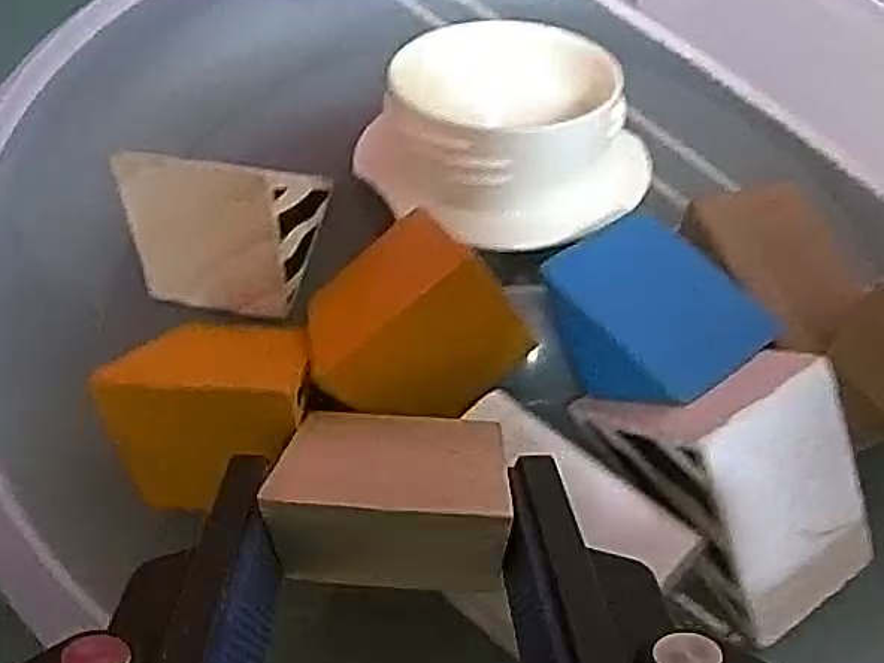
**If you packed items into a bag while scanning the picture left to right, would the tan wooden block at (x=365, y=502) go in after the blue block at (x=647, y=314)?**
No.

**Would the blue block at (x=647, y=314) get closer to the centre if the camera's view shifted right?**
Yes.

